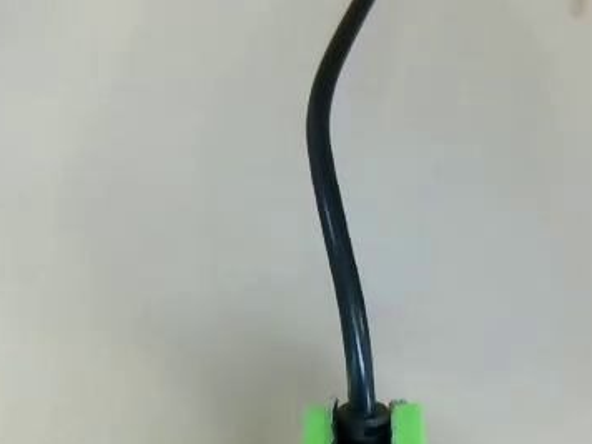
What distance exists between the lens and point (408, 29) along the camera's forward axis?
0.29 meters

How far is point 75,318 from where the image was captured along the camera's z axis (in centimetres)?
27.3

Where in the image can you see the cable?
[336,217]

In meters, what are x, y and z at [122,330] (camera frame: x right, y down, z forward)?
(-0.082, 0.049, 0.273)

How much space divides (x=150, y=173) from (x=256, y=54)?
7.6cm

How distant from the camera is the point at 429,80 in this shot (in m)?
0.28

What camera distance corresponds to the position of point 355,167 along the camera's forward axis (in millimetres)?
281

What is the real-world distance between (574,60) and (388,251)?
0.14 m

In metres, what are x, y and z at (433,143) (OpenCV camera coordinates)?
(0.065, -0.038, 0.283)

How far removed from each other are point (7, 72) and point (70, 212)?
0.08 m

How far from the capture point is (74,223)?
27.6 cm

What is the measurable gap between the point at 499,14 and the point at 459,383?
18.9cm

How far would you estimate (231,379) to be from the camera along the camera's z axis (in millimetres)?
272

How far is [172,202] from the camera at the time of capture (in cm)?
27.8

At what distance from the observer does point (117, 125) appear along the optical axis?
0.28 m
